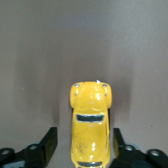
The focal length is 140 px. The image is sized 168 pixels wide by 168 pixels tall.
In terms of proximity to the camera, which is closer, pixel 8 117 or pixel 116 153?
pixel 116 153

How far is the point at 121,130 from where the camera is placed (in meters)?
0.168

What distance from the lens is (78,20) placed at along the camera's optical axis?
167 mm

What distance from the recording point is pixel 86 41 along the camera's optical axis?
167mm

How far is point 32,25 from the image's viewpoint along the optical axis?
17.1 centimetres

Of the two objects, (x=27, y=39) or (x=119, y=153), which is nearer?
(x=119, y=153)

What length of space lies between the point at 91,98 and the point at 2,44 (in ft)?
0.429

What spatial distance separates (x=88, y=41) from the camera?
0.167 metres

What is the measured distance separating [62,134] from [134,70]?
4.78 inches

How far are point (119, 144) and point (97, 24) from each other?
0.448 ft

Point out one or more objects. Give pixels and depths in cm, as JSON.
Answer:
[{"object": "car", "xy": [90, 122], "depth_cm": 13.6}]

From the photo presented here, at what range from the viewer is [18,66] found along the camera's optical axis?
175mm

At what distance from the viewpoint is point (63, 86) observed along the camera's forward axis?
17.2 centimetres

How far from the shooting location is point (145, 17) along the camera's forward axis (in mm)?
160

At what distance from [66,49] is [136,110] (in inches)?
4.55

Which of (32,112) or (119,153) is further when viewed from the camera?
(32,112)

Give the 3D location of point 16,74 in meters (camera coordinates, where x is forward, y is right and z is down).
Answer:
(0.176, -0.085, -0.012)

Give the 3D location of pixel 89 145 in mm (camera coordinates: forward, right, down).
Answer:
(135, 6, 62)
